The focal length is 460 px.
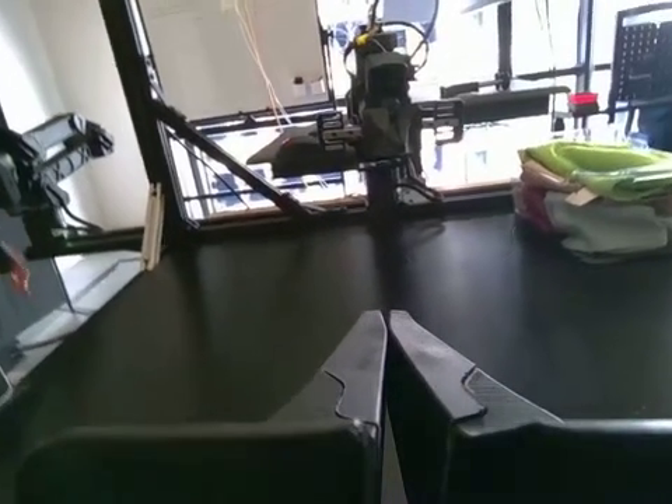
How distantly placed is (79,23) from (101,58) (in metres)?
0.222

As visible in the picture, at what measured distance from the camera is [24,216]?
2.586 feet

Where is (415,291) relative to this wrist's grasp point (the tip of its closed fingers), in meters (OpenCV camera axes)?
(0.074, 0.025, 0.391)

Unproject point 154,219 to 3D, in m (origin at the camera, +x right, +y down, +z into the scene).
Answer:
(-0.285, -0.052, 0.723)

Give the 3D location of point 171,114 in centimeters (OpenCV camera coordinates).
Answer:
(-25.1, -21.1, 70.3)

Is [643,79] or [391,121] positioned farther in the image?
[643,79]

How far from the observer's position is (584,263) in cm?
50.6

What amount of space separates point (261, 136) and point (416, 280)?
111.66 inches

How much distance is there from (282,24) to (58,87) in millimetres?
1490

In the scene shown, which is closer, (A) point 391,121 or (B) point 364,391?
(B) point 364,391

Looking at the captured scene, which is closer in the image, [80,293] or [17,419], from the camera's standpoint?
[17,419]

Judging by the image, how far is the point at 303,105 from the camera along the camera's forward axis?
304.6cm

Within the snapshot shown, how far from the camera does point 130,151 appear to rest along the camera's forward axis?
3134 millimetres

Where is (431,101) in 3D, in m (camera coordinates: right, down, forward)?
(0.121, -0.189, 0.572)

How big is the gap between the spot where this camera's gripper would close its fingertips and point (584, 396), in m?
0.279

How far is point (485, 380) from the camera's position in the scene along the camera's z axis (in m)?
0.071

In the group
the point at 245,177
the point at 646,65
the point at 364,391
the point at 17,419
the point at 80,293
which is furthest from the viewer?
the point at 80,293

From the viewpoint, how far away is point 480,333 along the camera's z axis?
40.8 centimetres

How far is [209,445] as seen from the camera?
0.116ft

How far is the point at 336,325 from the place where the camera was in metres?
0.458

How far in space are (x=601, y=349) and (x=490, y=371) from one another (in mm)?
94

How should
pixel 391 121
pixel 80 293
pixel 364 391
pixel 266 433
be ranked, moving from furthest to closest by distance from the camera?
1. pixel 80 293
2. pixel 391 121
3. pixel 364 391
4. pixel 266 433

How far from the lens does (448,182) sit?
2.695 ft

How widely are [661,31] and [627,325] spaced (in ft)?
7.073

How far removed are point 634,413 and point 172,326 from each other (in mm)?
429

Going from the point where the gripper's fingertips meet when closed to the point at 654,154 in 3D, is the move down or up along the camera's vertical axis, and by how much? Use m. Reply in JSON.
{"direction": "up", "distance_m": 0.132}

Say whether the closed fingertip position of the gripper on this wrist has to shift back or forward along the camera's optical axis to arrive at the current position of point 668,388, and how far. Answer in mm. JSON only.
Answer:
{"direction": "forward", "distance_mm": 206}
